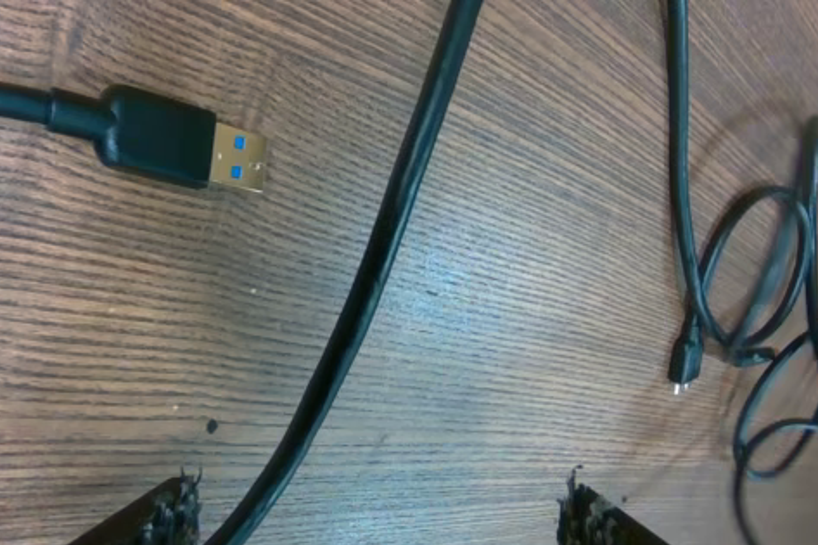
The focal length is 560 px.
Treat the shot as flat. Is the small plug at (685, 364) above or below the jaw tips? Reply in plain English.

In the shot, the small plug at (685, 364) is above the jaw tips.

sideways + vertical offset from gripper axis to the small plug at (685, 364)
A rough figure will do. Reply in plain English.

It's 14 cm right and 7 cm down.

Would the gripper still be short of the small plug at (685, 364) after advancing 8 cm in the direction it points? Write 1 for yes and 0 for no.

1

